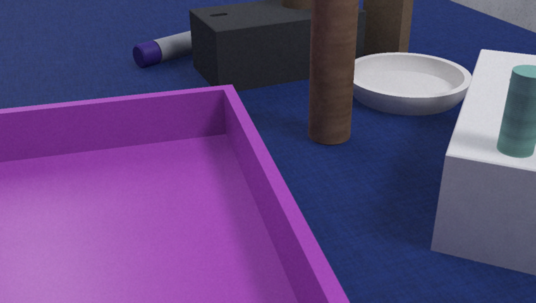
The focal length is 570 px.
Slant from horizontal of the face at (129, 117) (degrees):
90
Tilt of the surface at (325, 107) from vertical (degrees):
0
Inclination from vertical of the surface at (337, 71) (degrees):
0
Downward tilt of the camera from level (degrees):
29
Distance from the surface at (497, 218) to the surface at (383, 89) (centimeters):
14.2
